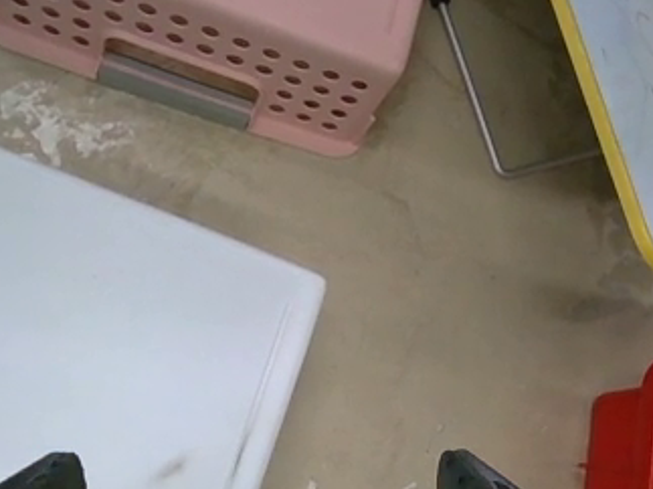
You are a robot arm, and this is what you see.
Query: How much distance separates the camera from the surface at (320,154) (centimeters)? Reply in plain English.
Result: The z-distance from the camera to the surface at (320,154) is 43.6 cm.
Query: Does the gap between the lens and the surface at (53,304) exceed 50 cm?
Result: No.
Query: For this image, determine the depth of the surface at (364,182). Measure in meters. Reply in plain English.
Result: From where the picture was taken, the surface at (364,182) is about 0.442 m away.
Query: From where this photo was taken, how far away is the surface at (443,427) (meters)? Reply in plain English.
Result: Along the camera's viewing axis, the surface at (443,427) is 0.423 m out.
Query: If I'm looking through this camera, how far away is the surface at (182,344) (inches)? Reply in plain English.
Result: From the viewpoint of this photo, the surface at (182,344) is 12.3 in away.
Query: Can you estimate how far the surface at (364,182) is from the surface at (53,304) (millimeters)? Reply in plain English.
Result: distance from the surface at (53,304) to the surface at (364,182) is roughly 197 mm
